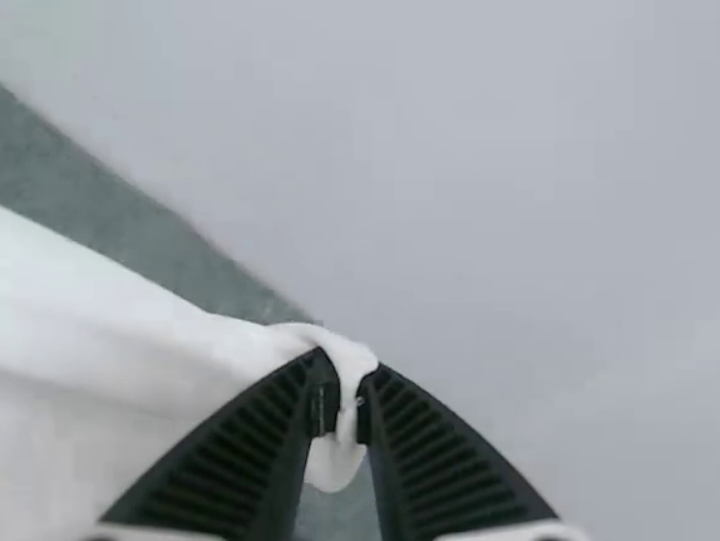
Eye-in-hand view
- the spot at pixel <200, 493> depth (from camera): 3.3 inches
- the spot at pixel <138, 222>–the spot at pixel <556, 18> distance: 11.4 inches
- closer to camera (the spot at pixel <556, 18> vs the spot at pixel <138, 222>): the spot at pixel <556, 18>
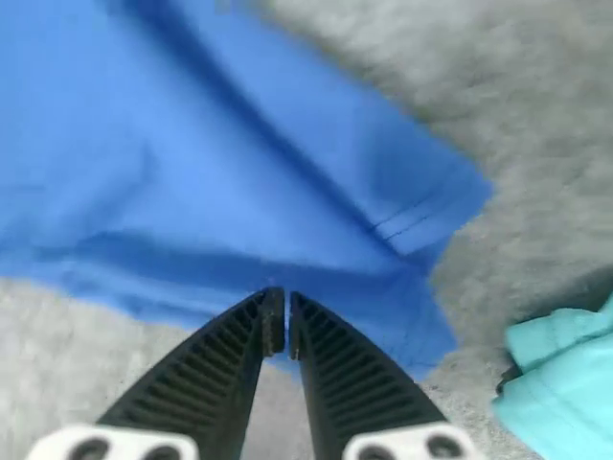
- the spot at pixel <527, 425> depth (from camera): 7.2 inches
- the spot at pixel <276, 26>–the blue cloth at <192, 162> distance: 2.2 inches
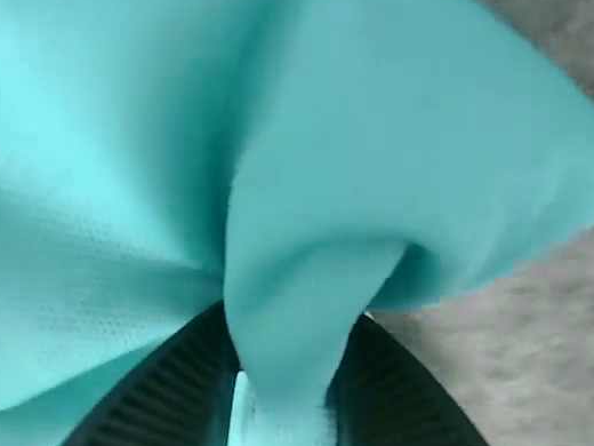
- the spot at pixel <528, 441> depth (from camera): 6.5 inches
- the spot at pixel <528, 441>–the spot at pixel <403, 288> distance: 3.5 inches
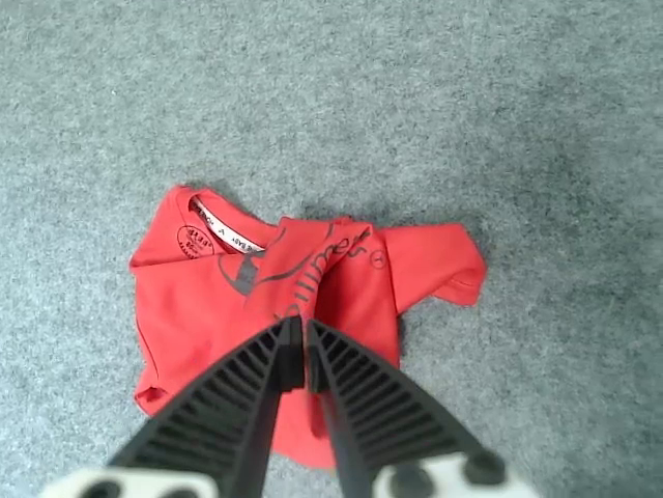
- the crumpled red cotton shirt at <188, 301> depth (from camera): 12.8 inches
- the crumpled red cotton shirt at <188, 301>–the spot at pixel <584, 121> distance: 11.1 inches
